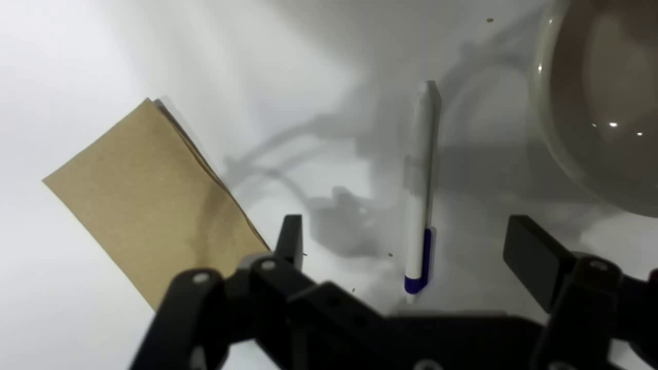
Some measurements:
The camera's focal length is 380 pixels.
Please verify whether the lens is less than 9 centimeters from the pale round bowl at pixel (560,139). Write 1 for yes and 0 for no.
0
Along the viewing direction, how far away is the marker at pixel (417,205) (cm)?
Roughly 23.7 centimeters from the viewpoint.
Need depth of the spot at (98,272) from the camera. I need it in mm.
Somewhere near 274 millimeters.
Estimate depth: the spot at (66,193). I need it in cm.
Maybe 25.6 centimeters.
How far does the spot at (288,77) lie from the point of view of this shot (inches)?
Its depth is about 8.7 inches.
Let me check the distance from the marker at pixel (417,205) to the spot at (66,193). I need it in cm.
They're about 23.4 centimeters apart.
